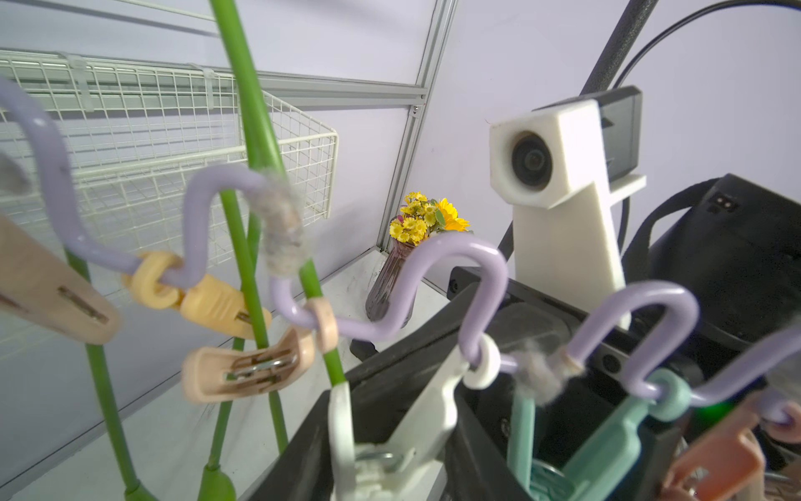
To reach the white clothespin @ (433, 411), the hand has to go right.
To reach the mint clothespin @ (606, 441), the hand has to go right.
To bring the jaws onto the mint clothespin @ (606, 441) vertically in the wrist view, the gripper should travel 0.6 centimeters down.
